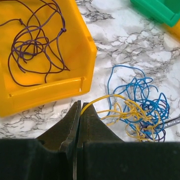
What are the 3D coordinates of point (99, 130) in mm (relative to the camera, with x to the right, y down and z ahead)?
(5, 19, 91)

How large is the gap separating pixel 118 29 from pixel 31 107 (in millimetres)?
246

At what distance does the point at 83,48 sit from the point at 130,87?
144mm

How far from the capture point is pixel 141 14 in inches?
17.29

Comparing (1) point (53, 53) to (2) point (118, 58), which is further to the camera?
(2) point (118, 58)

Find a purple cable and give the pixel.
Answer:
(34, 46)

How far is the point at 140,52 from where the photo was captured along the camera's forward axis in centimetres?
39.5

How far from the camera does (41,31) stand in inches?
11.41

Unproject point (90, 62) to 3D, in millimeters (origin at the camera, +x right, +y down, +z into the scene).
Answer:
(1, -35, 241)

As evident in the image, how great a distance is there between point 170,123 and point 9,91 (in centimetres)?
29.2

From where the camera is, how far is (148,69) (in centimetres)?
39.0

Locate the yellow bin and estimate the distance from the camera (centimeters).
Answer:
[81,46], 24.7 centimeters

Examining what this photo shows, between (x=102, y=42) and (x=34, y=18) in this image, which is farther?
(x=102, y=42)

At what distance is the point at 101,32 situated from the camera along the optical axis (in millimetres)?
360

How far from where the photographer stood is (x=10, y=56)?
0.245 meters

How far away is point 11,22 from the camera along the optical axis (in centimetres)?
27.5

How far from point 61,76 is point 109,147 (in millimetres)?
259

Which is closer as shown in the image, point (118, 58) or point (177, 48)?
point (118, 58)

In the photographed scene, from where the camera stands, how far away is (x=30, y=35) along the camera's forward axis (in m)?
0.279
